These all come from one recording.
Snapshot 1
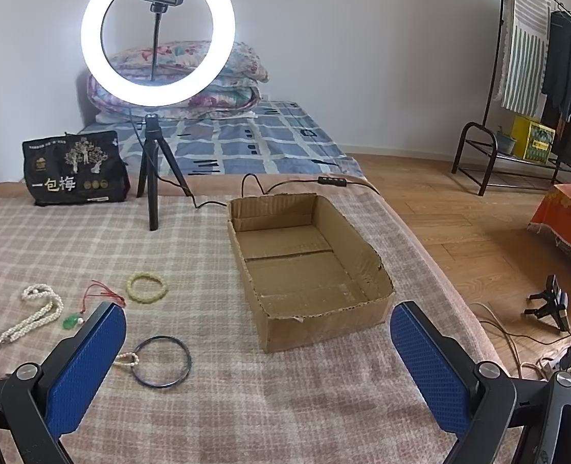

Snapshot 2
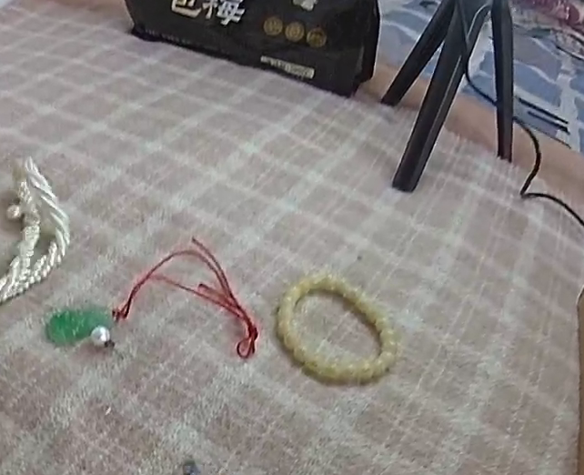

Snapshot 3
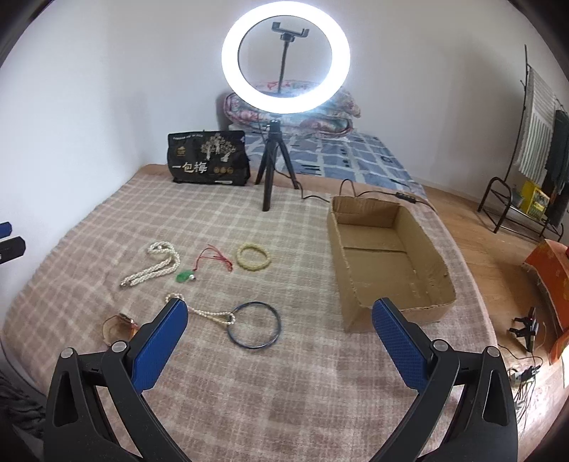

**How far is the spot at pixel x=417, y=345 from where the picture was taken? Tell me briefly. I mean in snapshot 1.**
Its depth is about 9.0 cm.

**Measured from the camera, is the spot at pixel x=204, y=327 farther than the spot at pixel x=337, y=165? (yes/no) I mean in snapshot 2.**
No

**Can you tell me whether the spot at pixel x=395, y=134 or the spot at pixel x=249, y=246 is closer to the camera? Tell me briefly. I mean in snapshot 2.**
The spot at pixel x=249, y=246 sits closer.

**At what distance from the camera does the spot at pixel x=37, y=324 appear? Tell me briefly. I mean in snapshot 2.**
23.0 cm.

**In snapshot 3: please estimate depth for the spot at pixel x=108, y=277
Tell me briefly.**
29.4 cm or so.

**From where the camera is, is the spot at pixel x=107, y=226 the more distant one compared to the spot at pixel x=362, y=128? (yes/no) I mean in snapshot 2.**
No

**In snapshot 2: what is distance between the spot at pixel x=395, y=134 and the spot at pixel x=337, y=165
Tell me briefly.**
I get 8.2 cm.

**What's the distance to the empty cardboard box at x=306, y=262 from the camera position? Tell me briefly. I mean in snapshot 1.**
About 48.1 cm.

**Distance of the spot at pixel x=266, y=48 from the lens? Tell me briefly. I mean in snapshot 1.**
Depth: 148.1 cm.

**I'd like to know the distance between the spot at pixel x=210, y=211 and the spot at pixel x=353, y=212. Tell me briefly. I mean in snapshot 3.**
I get 30.4 cm.

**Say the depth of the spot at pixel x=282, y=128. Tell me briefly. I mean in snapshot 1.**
It's 117.9 cm away.

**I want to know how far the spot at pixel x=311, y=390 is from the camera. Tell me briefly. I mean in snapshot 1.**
Its depth is about 30.7 cm.

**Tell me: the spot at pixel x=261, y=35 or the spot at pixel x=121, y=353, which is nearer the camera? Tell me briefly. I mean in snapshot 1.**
Looks like the spot at pixel x=121, y=353.

